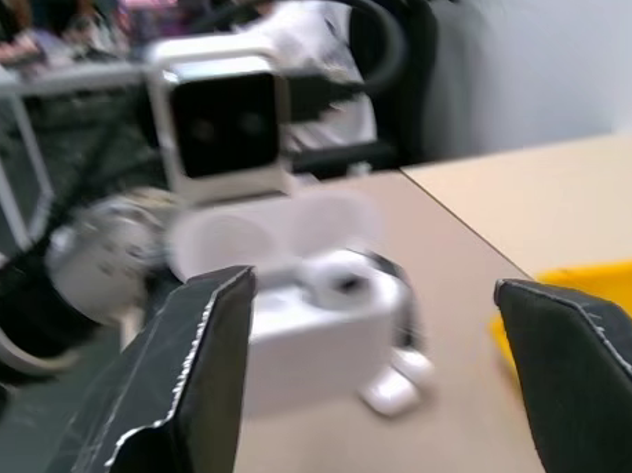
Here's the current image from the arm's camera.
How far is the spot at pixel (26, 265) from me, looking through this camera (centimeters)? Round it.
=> Approximately 28 centimeters.
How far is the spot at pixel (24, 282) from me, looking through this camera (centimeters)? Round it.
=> Approximately 28 centimeters.
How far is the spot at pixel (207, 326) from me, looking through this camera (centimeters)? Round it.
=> Approximately 7 centimeters.
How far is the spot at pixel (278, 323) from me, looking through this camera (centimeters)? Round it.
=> Approximately 16 centimeters.
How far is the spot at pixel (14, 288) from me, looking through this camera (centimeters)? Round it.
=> Approximately 28 centimeters.
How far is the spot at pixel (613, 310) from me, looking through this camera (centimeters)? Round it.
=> Approximately 7 centimeters.
